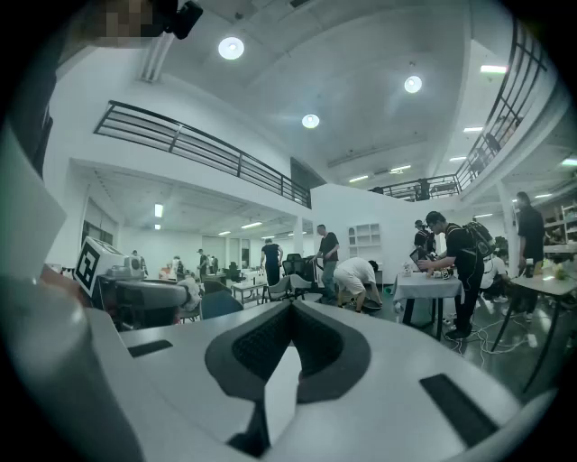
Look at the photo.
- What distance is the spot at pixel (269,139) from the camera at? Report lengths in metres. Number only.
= 4.752
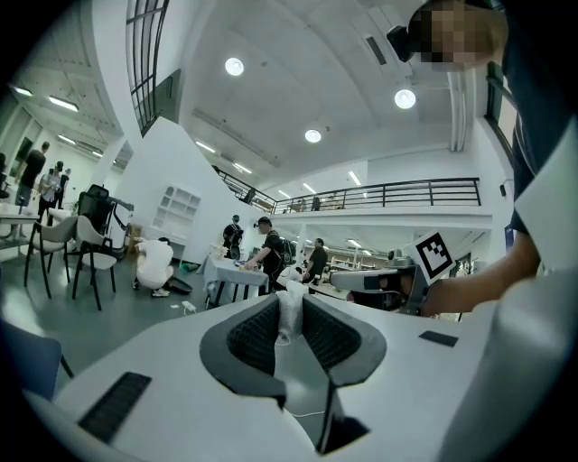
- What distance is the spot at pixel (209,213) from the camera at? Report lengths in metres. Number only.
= 4.224
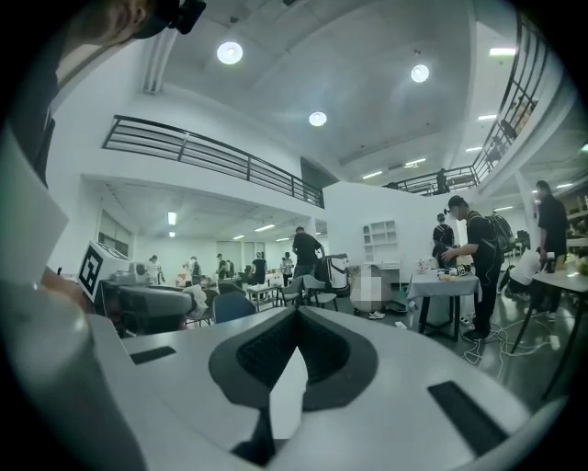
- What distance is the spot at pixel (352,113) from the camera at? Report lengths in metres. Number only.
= 4.737
